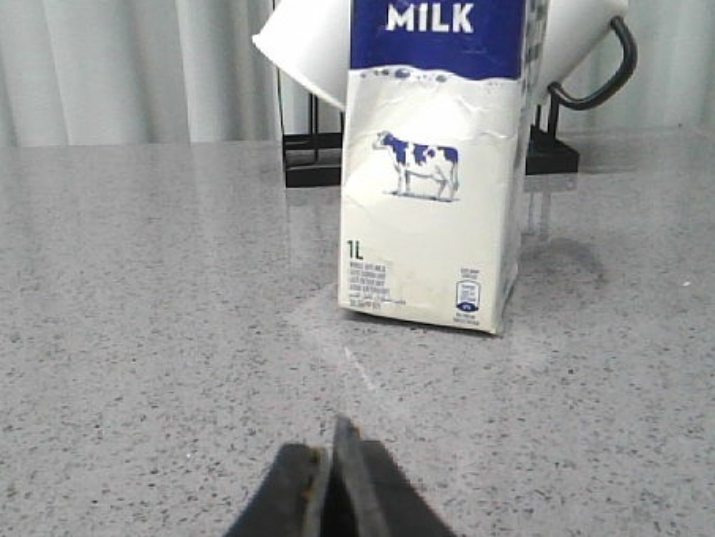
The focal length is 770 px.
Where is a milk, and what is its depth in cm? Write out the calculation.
Pixel: (442, 49)
Endpoints: (344, 140), (523, 152)
Size in the image = √((523 - 344)² + (152 - 140)²) = 179 px
Physical size ≈ 7.4 cm
Depth = focal length × physical size / size in the image = 770 × 7.4 / 179 = 31.8 cm
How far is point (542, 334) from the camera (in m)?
0.344
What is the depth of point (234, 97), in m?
0.742
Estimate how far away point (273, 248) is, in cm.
46.3
